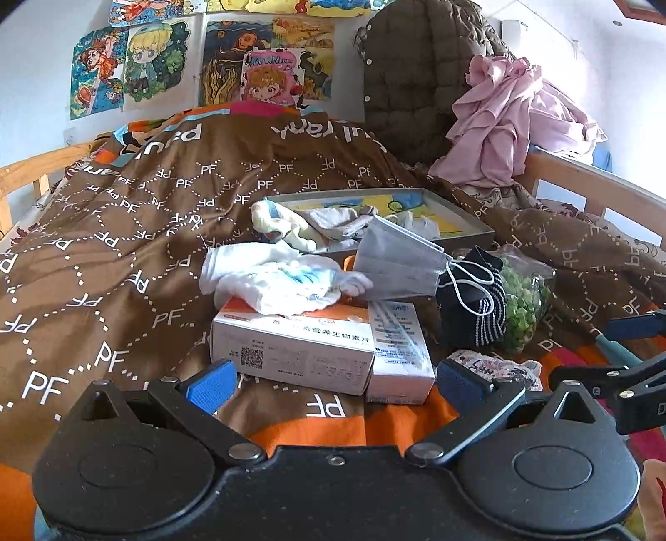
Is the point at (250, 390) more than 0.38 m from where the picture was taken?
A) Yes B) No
B
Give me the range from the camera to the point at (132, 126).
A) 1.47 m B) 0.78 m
B
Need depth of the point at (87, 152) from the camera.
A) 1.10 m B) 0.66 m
B
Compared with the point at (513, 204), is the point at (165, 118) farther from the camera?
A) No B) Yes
B
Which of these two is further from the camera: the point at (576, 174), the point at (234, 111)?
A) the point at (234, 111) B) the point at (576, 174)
A
